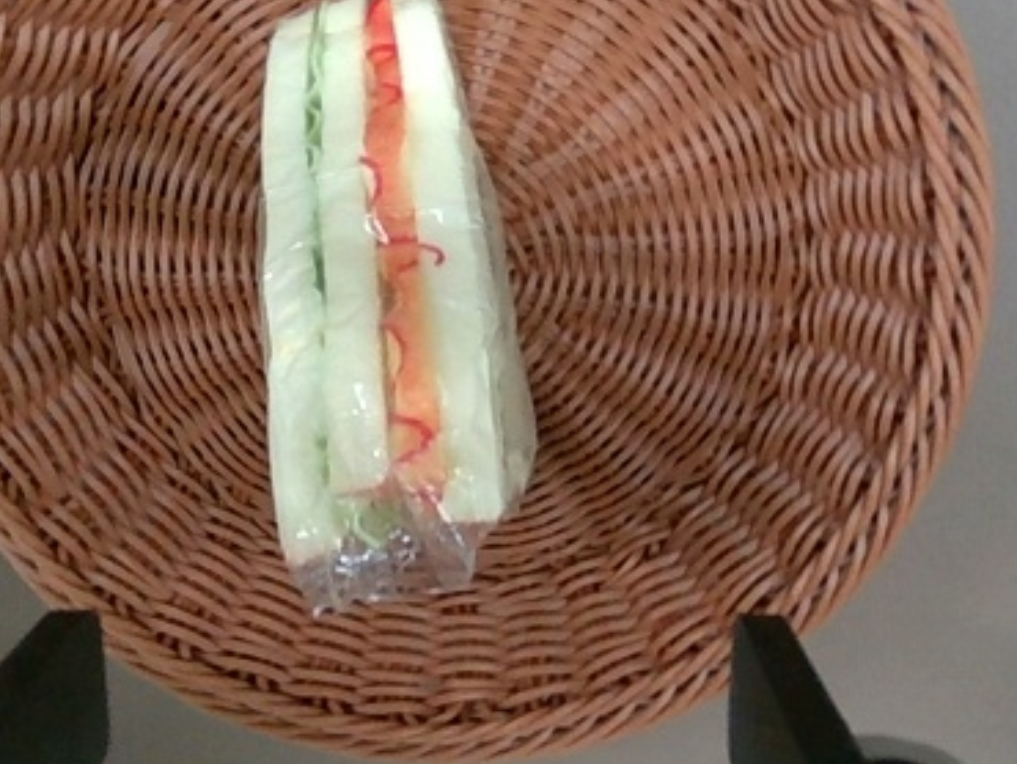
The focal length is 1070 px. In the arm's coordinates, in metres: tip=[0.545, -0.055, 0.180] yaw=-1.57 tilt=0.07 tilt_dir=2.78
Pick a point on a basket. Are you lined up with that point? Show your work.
Basket: pixel (713, 67)
Going straight down, the gripper lands at: (449, 487)
Error right in the picture ≈ 0.069 m
Error up in the picture ≈ 0.080 m
Picture right, in the arm's axes = (cos(yaw), sin(yaw)) = (cos(-1.57), sin(-1.57)) = (0.001, -1.000)
Picture up, in the arm's axes = (-sin(yaw), cos(yaw)) = (1.000, 0.001)
Move = error right * picture right + error up * picture up = 0.069 * (0.001, -1.000) + 0.080 * (1.000, 0.001) = (0.080, -0.069) m
New position = tip + move = (0.545, -0.055) + (0.080, -0.069) = (0.625, -0.124) m
Length of the move = sqrt(0.080^2 + (-0.069)^2) = 0.106 m
Lined up (within 0.02 m)? 0.106 >= 0.02, so no
